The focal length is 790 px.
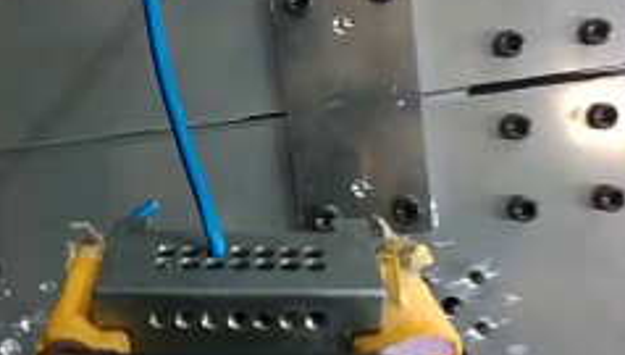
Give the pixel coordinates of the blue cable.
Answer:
[174, 98]

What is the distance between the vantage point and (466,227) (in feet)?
1.07

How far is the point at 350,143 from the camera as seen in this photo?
12.65 inches

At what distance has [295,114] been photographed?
1.058 feet

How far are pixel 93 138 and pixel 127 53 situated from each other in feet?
0.12

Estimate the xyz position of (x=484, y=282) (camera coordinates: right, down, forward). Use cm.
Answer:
(7.0, 4.3, 32.8)

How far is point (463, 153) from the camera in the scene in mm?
324

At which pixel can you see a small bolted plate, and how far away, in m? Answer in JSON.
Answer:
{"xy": [353, 98], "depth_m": 0.320}

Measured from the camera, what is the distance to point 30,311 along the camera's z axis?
32.4cm

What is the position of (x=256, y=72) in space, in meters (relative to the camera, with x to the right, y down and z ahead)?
(-0.023, -0.043, 0.324)

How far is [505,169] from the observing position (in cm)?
32.4

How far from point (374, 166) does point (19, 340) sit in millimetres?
166

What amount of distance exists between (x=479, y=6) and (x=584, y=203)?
0.288 ft

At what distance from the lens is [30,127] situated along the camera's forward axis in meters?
0.33

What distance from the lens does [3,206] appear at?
0.33 m

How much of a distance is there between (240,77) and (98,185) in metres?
0.07
